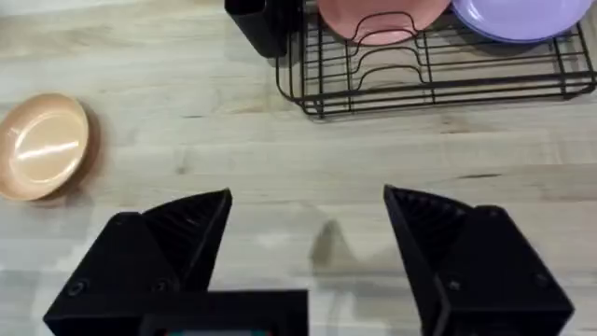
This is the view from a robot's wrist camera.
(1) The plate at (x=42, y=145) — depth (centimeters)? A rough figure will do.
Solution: 55
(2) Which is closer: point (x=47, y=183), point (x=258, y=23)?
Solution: point (x=258, y=23)
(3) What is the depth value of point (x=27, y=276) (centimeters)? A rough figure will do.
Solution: 50
